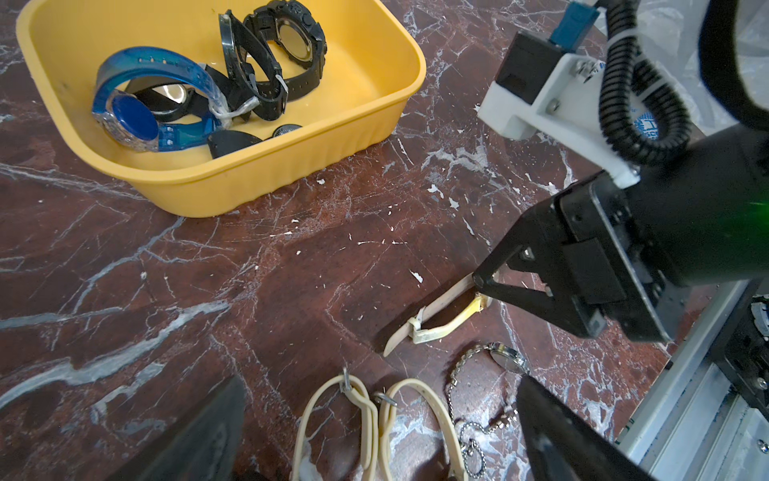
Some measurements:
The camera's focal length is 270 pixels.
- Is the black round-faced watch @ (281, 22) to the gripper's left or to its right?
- Going by the photo, left.
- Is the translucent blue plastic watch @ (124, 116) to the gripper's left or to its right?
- Going by the photo, left.
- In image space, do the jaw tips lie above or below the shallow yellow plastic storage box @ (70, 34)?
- In the photo, the jaw tips are below the shallow yellow plastic storage box @ (70, 34).
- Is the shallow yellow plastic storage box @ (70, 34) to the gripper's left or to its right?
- Going by the photo, left.
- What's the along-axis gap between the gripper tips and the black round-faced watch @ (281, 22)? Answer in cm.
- About 23.6 cm, forward only.
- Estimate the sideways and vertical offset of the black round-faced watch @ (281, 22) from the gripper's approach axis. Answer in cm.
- The in-plane displacement from the gripper axis to the black round-faced watch @ (281, 22) amounts to 9.1 cm to the left and 14.2 cm up.
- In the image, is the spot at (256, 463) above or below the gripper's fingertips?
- The spot at (256, 463) appears below the gripper's fingertips in the image.
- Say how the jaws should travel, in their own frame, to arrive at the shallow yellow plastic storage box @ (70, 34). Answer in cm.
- The TCP reaches the shallow yellow plastic storage box @ (70, 34) after a tool-frame translation of 20.5 cm to the left, 12.1 cm up and 15.2 cm forward.
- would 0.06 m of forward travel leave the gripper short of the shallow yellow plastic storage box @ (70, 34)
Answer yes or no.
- yes
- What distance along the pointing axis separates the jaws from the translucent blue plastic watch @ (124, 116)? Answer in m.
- The translucent blue plastic watch @ (124, 116) is 0.136 m ahead.
